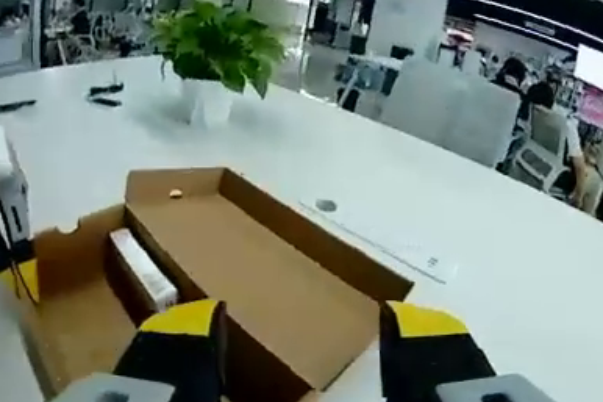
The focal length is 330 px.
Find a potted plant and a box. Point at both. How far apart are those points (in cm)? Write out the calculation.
Potted plant: pixel (222, 52), depth ≈ 75.6 cm
Box: pixel (302, 291), depth ≈ 30.6 cm
Difference across the image ≈ 42.2 cm
Depth difference = 75.6 - 30.6 = 45.0 cm
Straight-line distance = √(difference across the image² + depth difference²) = √(42.2² + 45.0²) = 61.7 cm
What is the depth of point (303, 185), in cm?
64.7
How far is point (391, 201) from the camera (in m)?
0.638
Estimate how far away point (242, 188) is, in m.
0.440
